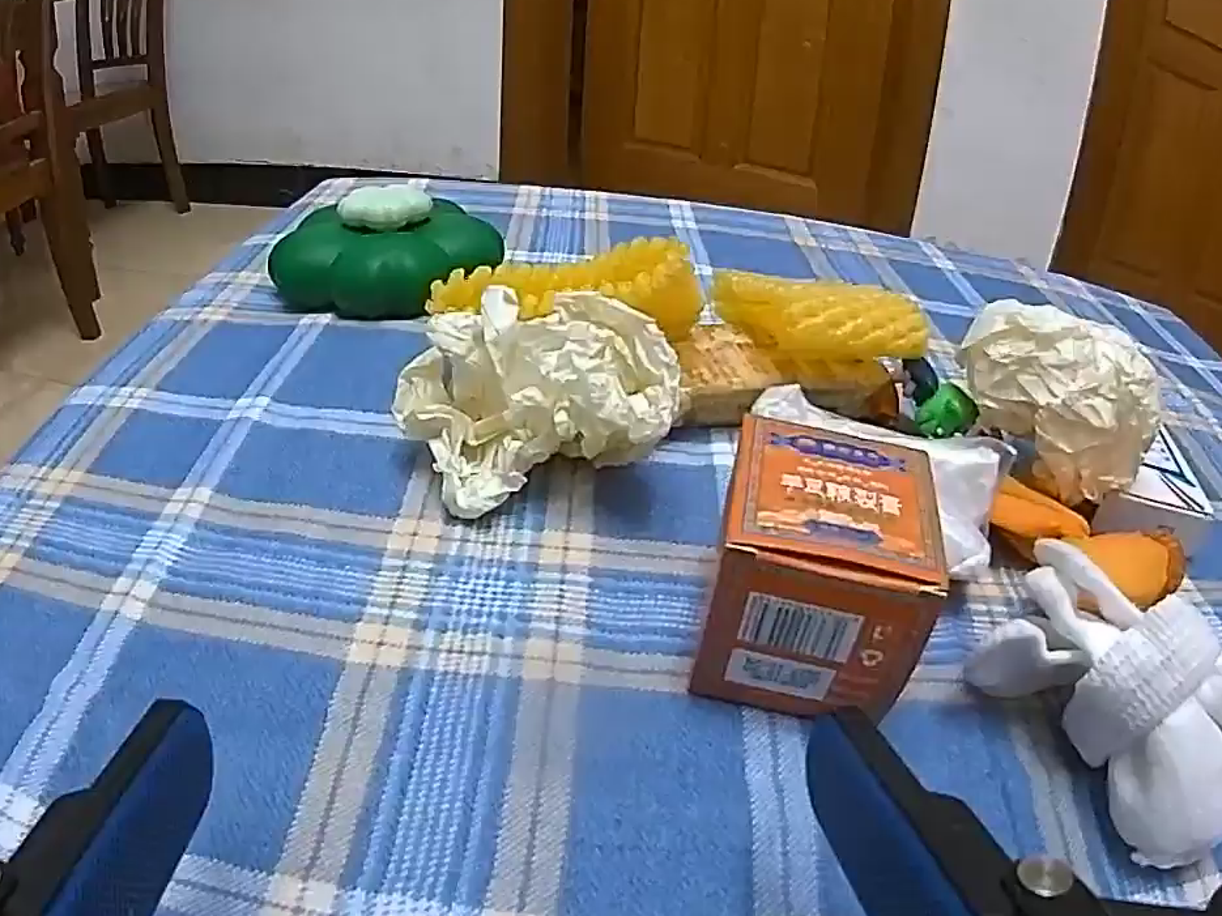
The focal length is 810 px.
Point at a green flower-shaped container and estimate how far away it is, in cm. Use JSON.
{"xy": [337, 264], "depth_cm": 29.2}
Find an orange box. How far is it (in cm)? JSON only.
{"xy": [831, 583], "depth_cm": 13.3}
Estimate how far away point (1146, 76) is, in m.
1.278
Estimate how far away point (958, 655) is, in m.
0.170
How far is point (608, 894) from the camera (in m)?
0.127
